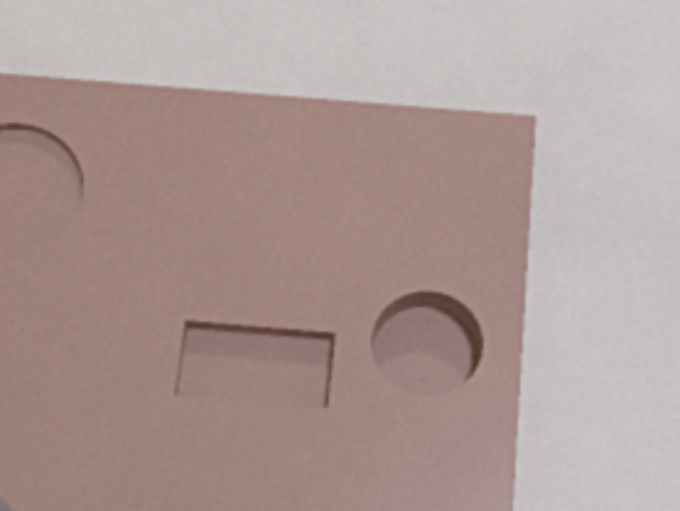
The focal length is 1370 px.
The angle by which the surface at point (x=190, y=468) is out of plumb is 90 degrees.
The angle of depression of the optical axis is 65 degrees.
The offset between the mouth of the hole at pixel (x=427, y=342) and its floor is 1.2 cm.
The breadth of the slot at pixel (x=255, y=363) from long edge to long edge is 2.4 cm.
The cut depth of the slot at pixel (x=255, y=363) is 0.6 cm.
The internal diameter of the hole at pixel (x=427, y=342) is 3.4 cm.
